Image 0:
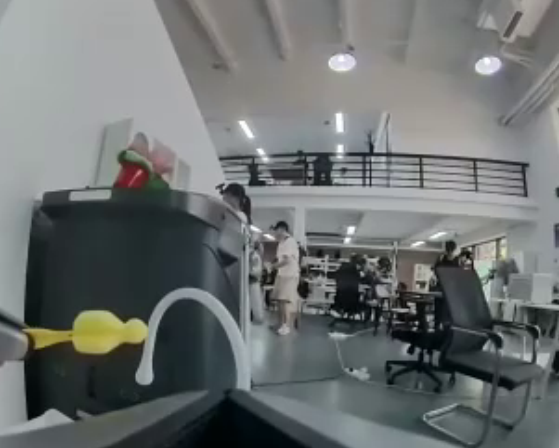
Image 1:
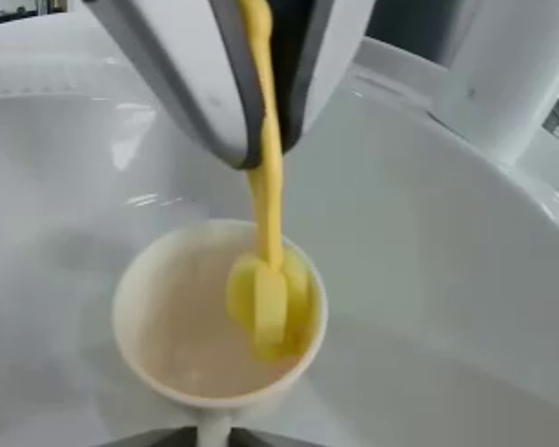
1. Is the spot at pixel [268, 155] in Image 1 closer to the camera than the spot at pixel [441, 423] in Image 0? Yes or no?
Yes.
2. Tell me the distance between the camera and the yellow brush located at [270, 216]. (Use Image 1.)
0.3 feet.
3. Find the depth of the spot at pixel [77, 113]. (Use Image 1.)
0.6 feet.
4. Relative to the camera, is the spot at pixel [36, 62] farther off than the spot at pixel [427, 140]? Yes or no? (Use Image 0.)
No.
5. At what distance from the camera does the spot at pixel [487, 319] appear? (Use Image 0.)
5.1 feet.
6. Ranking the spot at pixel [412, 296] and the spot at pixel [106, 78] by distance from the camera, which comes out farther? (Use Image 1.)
The spot at pixel [106, 78].
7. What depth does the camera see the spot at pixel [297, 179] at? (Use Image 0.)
20.5 feet.
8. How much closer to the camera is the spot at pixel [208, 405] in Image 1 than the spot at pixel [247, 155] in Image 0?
21.4 feet.
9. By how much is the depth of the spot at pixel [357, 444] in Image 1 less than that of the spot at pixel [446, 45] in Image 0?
14.4 feet.
